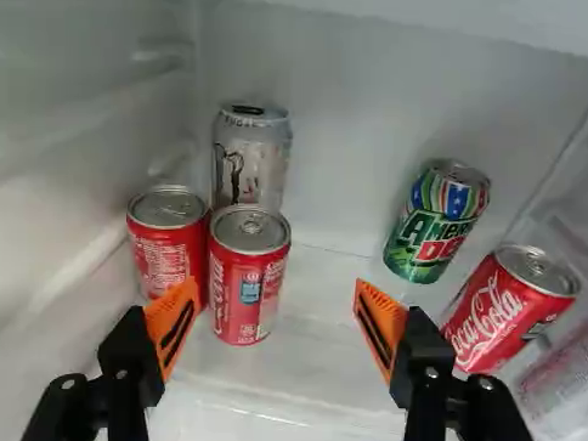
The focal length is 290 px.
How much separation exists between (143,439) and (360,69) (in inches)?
11.83

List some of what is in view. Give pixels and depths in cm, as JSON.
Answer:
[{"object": "red can", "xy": [249, 278], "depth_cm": 18.6}]

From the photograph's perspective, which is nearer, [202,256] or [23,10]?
[23,10]

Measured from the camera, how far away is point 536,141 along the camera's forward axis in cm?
29.1

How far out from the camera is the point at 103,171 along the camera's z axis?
0.179 metres

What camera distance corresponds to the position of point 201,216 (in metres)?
0.203

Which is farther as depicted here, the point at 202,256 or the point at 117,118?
the point at 202,256

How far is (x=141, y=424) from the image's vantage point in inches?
3.57

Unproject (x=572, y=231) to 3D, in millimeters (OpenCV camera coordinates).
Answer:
(259, 11, 281)

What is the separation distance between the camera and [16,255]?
4.97 inches

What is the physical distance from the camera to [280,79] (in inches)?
11.19

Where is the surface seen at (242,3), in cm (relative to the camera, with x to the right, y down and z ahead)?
(-4.5, -18.8, 25.6)

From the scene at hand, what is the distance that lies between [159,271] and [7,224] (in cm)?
9.6

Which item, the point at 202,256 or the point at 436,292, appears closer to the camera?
the point at 202,256

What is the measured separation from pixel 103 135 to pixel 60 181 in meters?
0.042

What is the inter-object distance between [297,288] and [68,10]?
0.959 ft

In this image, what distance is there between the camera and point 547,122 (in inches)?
11.06

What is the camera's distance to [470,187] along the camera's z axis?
0.263 meters
